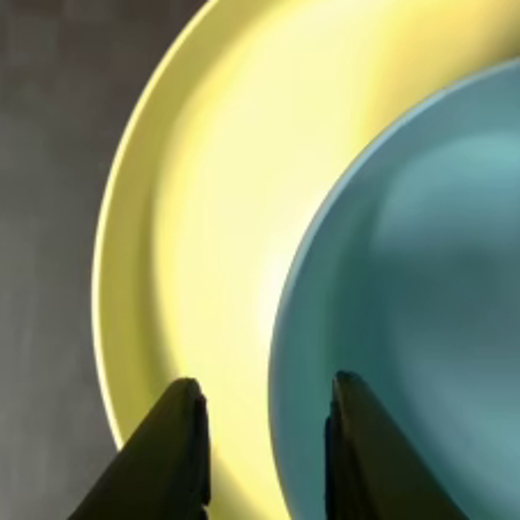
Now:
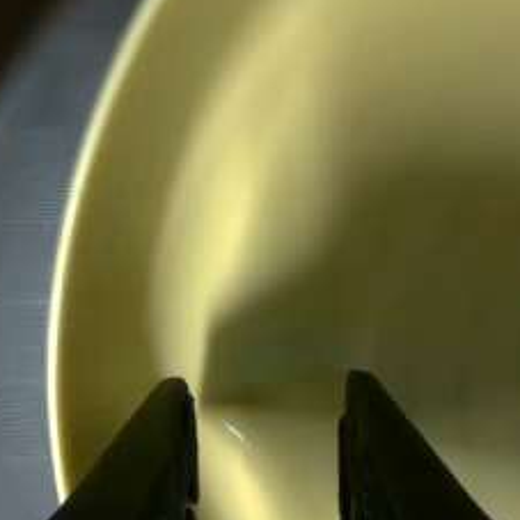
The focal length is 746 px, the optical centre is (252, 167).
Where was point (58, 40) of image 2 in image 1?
out of view
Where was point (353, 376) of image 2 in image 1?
on the gripper
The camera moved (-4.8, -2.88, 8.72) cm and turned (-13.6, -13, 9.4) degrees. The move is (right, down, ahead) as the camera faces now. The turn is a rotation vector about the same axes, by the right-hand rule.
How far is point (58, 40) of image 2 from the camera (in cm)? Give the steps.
Same point in image 1: out of view, so can't triangulate
Depth ≈ 10.0 cm
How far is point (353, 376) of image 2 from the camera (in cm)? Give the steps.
Same point in image 1: it moves with the camera, so can't triangulate
Depth ≈ 9.2 cm
